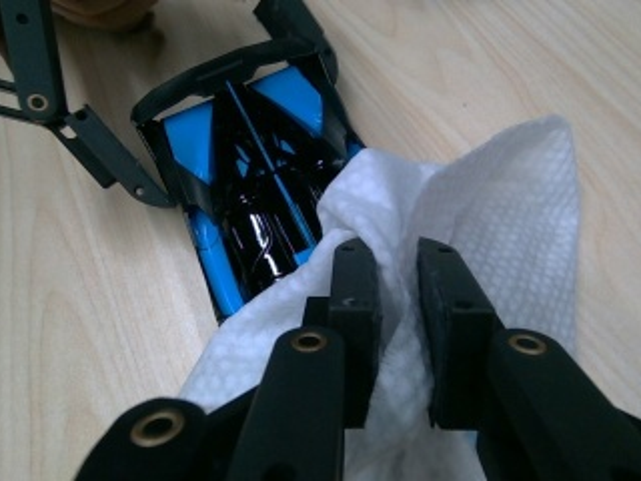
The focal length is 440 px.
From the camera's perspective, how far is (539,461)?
1.88 inches

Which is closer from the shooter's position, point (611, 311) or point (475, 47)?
point (611, 311)

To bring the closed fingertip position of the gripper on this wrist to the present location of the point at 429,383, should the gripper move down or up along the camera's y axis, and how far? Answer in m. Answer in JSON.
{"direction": "down", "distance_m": 0.020}

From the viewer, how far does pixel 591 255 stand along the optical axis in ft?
0.454

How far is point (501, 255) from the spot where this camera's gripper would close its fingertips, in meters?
0.035

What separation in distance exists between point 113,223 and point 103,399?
65 mm

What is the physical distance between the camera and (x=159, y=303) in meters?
0.152

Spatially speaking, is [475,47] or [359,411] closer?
[359,411]

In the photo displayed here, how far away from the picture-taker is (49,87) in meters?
0.131

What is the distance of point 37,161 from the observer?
19.1 centimetres

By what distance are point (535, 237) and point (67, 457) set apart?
0.153 m

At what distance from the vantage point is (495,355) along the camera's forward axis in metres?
0.064

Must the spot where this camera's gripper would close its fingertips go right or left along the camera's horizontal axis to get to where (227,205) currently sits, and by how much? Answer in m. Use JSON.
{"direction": "left", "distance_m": 0.045}

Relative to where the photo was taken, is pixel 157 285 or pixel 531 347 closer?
pixel 531 347

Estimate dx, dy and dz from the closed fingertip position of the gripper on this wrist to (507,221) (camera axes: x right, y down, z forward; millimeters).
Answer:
(38, -12, 11)

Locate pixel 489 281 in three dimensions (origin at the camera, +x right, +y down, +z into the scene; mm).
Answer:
(45, 11, 113)

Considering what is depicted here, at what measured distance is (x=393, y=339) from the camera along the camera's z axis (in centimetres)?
8.3

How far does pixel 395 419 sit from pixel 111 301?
116 mm

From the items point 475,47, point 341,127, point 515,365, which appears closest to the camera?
point 515,365

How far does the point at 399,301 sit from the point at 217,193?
0.248 ft

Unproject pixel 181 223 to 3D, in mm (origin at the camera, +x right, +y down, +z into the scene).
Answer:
(-52, -6, 167)

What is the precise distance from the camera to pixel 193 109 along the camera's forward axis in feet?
0.505

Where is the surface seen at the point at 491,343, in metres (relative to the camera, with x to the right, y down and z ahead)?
(0.027, 0.016, 0.067)

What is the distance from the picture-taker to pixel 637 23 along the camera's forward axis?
7.28 inches

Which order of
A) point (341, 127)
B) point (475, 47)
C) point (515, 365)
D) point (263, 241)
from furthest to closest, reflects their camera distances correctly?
1. point (475, 47)
2. point (341, 127)
3. point (263, 241)
4. point (515, 365)

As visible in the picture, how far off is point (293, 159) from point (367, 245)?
59 millimetres

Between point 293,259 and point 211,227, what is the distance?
0.036 m
